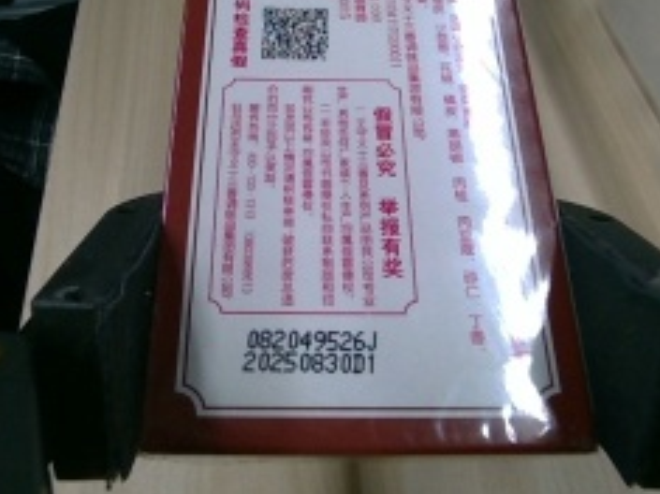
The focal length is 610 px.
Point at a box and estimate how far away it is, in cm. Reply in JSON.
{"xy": [366, 326], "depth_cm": 7.2}
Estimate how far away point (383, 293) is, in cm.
7.4
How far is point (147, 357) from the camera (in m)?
0.071
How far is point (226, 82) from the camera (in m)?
0.087
